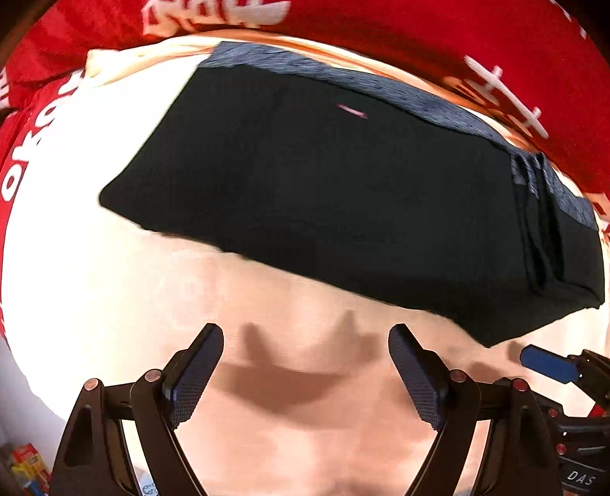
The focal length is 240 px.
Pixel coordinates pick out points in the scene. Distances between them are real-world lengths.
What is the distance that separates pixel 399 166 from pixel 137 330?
23.3 centimetres

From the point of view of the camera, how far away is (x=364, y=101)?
0.600ft

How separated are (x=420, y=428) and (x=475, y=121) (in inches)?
11.88

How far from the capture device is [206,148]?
0.522ft

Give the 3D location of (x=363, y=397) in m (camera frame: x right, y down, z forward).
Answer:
(0.043, 0.109, 0.149)

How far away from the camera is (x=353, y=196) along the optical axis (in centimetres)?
16.3

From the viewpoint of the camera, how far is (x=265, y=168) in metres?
0.160

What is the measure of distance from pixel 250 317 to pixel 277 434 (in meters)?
0.090

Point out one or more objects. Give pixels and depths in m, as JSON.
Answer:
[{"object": "blue-grey waistband", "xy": [342, 78], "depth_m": 0.180}, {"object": "pants", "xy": [342, 198], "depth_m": 0.162}]

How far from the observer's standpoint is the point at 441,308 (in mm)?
159

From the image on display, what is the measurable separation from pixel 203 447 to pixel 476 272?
0.258 meters

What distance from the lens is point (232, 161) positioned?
0.522 ft

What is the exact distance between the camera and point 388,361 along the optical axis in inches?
6.14

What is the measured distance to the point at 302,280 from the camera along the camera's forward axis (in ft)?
0.516

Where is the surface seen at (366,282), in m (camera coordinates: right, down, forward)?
(0.041, 0.023, 0.156)
